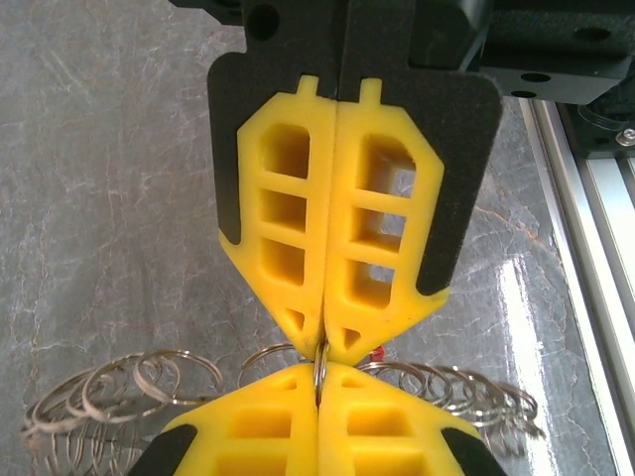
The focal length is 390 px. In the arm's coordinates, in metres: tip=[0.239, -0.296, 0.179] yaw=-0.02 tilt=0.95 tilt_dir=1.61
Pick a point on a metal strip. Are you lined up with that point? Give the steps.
Metal strip: pixel (566, 193)
Where the gripper would land if lowered straight down: (346, 424)
Gap right in the picture ≈ 0.176 m
Gap up in the picture ≈ 0.158 m
Picture right, in the arm's axes = (cos(yaw), sin(yaw)) = (cos(-0.02), sin(-0.02)) = (1.000, -0.020)
Picture up, in the arm's axes = (-sin(yaw), cos(yaw)) = (0.020, 1.000)
Move = gap right × picture right + gap up × picture up = 0.176 × (1.000, -0.020) + 0.158 × (0.020, 1.000) = (0.179, 0.154) m
Target = tip + move = (0.239, -0.296) + (0.179, 0.154) = (0.418, -0.142) m
Distance to move = √(0.179² + 0.154²) = 0.236 m
Lined up (within 0.02 m)? 0.236 ≥ 0.02, so no
